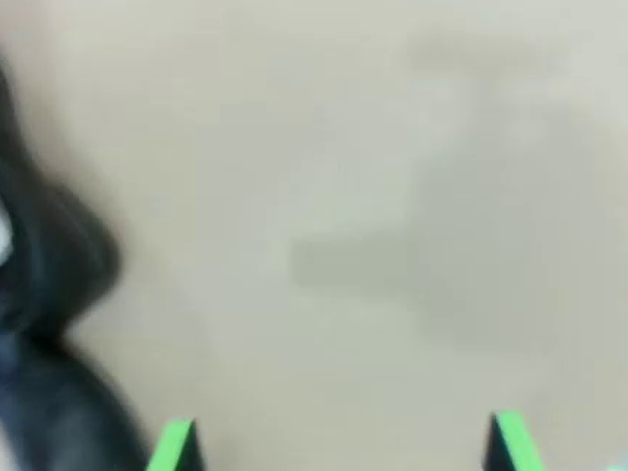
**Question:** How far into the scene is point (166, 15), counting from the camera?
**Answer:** Its depth is about 0.296 meters.

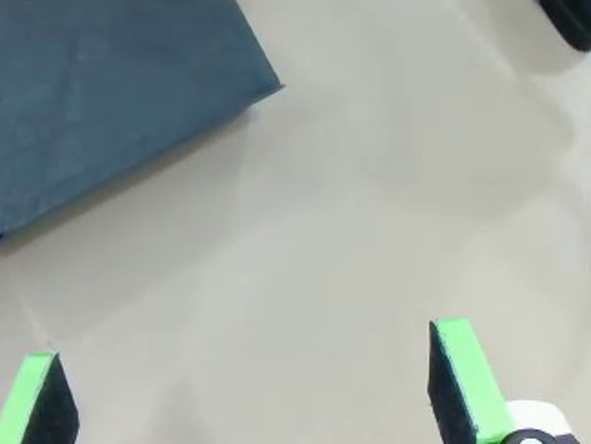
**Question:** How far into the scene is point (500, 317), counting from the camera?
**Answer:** Its depth is about 0.521 meters.

